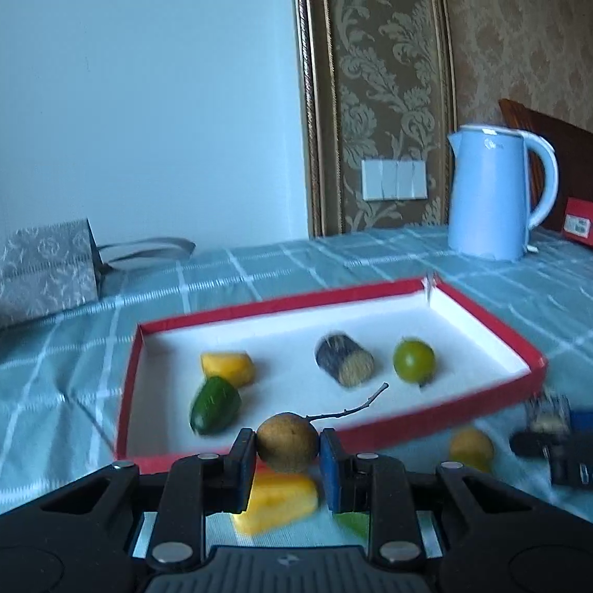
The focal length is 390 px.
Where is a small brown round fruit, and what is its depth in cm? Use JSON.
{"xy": [286, 438], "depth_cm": 13.6}
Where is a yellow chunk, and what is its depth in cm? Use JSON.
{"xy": [281, 499], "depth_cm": 18.6}
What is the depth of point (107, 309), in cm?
47.0
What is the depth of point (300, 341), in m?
0.363
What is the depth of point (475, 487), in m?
0.085
